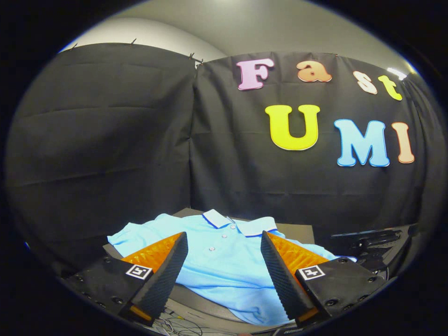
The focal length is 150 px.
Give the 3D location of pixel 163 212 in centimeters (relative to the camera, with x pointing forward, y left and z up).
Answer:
(79.6, 34.9, -28.6)

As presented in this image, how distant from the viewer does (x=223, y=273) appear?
0.157 metres

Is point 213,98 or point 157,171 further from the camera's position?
point 213,98

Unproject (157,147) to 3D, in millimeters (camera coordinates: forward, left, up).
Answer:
(771, 364, 129)

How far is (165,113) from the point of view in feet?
2.611

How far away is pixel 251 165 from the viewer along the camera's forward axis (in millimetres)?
887

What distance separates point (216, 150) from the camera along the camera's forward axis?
91.7cm

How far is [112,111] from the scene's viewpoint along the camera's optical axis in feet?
1.766

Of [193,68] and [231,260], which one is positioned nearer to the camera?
[231,260]

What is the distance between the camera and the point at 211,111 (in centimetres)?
91.9

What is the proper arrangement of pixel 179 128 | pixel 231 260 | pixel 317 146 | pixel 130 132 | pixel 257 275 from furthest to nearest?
pixel 179 128 > pixel 317 146 > pixel 130 132 > pixel 231 260 > pixel 257 275

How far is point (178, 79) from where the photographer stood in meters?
0.835

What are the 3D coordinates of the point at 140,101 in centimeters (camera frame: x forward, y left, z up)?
(65.6, 44.6, 41.1)

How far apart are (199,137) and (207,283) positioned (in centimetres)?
88.9

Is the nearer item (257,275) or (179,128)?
(257,275)

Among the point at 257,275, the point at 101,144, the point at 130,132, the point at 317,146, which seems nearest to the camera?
the point at 257,275

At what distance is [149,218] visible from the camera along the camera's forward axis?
72.6 centimetres

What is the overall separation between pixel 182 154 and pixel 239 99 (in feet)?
1.750

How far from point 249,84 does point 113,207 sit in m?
1.139

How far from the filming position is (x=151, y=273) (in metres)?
0.062

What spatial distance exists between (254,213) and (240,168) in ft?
1.078

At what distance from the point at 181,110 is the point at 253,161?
0.578 metres

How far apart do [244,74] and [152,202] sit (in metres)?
1.106
